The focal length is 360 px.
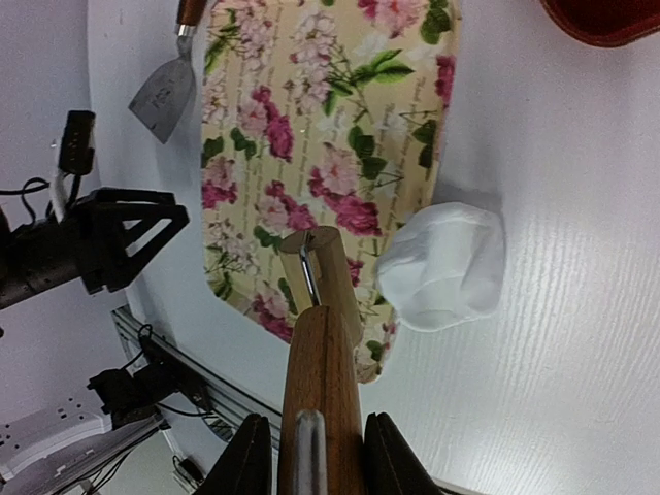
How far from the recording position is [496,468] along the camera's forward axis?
0.245 m

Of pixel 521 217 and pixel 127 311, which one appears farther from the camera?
pixel 127 311

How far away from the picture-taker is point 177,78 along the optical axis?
31.4cm

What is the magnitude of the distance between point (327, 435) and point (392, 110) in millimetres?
187

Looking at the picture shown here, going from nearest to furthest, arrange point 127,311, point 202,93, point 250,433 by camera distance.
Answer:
point 250,433, point 202,93, point 127,311

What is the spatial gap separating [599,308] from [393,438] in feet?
0.573

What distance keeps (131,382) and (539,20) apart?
24.55 inches

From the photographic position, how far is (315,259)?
157mm

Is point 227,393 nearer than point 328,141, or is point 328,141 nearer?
point 328,141

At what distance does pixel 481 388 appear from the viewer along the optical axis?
23.5cm

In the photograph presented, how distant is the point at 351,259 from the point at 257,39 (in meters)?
0.191

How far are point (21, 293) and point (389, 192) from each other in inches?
12.43

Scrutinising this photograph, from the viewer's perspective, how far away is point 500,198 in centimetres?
18.8

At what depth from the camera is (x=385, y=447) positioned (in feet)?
0.245

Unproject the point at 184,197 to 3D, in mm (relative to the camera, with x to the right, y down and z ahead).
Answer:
(-155, -57, 376)

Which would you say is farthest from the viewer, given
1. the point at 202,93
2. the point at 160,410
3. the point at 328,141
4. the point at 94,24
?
the point at 160,410

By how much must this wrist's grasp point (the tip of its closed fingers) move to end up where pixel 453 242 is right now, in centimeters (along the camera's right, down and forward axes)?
(7.9, -5.4, 11.8)

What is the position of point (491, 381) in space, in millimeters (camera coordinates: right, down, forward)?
(123, 97, 227)

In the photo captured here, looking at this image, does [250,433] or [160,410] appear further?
[160,410]

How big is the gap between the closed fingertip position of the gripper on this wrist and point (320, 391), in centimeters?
1.3

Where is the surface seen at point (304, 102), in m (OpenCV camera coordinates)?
(-0.013, -0.105, 0.243)

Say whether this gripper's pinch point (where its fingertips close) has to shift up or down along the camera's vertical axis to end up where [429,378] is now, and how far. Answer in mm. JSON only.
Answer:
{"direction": "down", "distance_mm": 52}

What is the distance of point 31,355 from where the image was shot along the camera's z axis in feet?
1.597

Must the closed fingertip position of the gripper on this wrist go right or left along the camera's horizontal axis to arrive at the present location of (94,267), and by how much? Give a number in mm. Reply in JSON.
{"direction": "left", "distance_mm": 183}

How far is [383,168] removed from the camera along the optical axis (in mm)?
226

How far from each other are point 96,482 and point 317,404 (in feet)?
2.835

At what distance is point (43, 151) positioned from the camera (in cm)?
46.1
